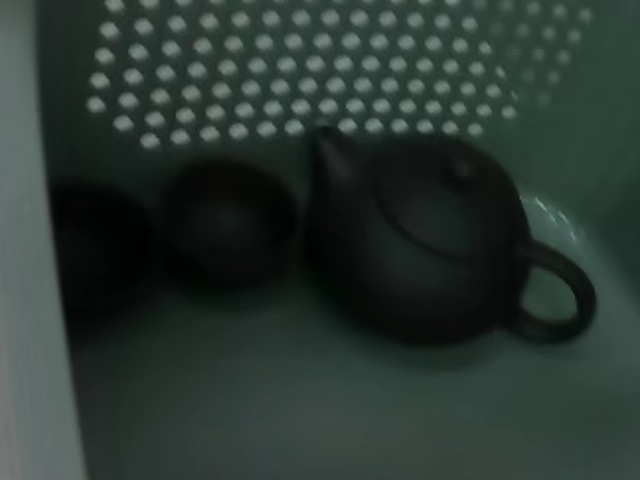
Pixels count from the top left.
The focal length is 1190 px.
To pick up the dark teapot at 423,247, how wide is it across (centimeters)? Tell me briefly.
Best guess: 8.4 cm.

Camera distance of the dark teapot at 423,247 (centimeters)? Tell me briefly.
Somewhere near 38.7 cm.

